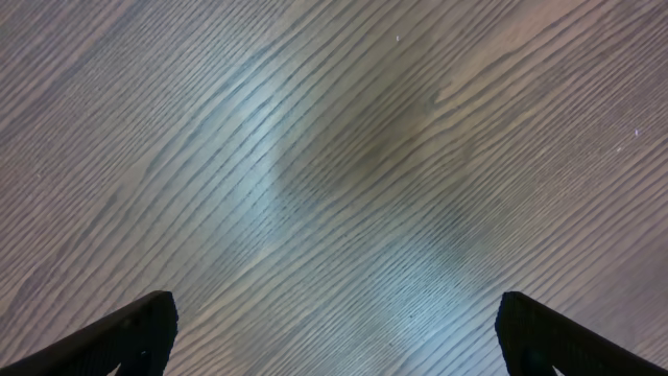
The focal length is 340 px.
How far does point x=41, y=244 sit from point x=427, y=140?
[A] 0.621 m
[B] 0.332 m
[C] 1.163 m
B
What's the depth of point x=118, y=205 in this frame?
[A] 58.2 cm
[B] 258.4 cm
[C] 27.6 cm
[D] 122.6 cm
C
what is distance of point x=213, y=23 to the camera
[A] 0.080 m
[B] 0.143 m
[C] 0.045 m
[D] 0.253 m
D
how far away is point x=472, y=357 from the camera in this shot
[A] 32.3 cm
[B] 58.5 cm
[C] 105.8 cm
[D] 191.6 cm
A
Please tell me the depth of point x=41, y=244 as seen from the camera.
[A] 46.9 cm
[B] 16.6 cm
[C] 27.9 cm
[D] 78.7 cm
C
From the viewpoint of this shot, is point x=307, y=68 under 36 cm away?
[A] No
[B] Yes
B
